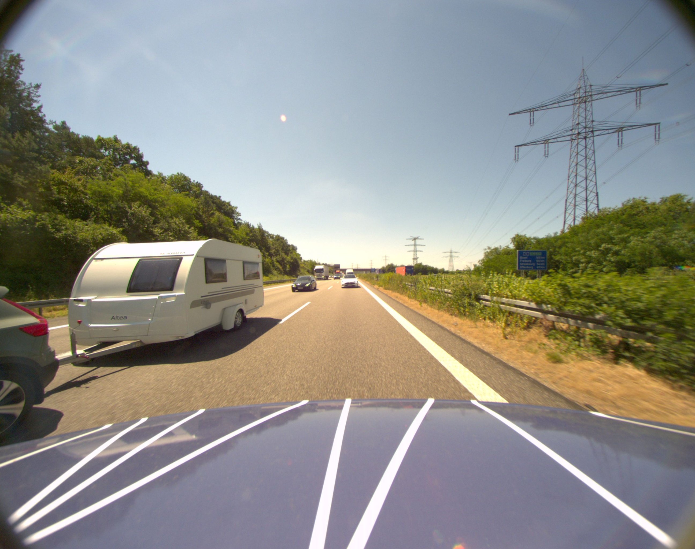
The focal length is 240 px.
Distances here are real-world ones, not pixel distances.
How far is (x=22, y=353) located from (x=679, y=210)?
56.8m

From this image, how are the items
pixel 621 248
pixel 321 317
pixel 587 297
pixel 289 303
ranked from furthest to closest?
1. pixel 621 248
2. pixel 289 303
3. pixel 321 317
4. pixel 587 297

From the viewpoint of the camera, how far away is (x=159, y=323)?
4.77 meters

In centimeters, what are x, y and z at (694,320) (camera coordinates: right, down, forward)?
(427, 53, 302)

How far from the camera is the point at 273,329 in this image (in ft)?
25.0

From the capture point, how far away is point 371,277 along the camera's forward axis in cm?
3988

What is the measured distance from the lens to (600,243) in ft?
88.2

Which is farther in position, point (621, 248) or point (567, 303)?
point (621, 248)

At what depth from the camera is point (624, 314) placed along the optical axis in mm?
3542

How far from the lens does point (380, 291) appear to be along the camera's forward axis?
69.9 ft

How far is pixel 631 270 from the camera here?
77.7 ft

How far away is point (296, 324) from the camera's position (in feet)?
26.7

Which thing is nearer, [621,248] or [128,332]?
[128,332]

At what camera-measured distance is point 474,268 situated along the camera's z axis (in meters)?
53.7

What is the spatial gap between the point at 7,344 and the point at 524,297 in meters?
8.45

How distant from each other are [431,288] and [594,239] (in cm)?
2734

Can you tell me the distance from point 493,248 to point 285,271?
168ft

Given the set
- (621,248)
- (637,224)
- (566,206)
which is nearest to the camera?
(621,248)

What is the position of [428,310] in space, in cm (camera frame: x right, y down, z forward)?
(331, 137, 1018)

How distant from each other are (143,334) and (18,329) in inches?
84.1

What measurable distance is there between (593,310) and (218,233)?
45.3 m

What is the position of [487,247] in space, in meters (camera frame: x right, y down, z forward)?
(30.23, -6.43, 53.28)
